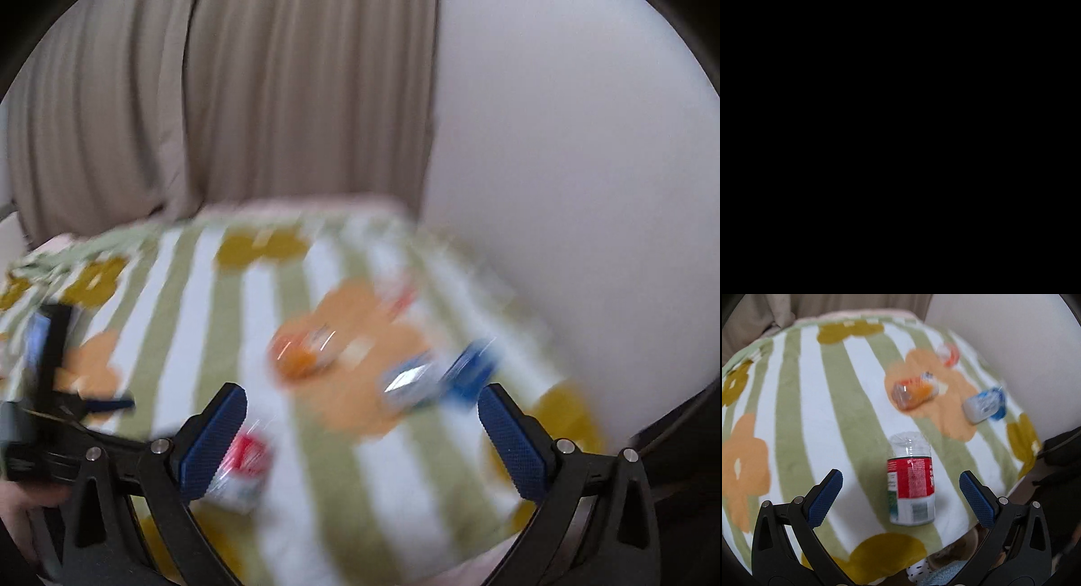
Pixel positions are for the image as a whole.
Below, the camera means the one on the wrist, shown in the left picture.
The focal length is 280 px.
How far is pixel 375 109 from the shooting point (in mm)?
898

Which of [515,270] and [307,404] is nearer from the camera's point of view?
[307,404]

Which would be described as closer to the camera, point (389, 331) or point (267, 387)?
point (267, 387)

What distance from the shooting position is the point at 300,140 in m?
0.913

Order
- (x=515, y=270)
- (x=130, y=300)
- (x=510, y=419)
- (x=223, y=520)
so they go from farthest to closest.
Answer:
(x=515, y=270) → (x=130, y=300) → (x=223, y=520) → (x=510, y=419)

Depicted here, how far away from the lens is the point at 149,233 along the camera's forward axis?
0.643 meters

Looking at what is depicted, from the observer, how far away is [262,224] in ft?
2.416

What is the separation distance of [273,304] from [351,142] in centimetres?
82.1

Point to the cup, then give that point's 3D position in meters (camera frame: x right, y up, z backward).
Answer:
[245,459], at (-0.124, -0.164, -0.245)

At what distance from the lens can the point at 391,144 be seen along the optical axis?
998mm

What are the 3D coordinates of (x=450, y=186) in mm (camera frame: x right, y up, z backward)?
(325, 440, -910)

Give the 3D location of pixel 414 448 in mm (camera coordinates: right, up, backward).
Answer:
(64, -171, -299)

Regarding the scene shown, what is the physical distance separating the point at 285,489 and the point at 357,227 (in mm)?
700

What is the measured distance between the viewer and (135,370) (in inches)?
13.29

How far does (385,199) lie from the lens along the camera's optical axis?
112.0 cm

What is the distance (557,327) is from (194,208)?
1144 millimetres

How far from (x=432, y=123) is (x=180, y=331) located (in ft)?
3.611

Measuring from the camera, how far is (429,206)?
1.059 meters
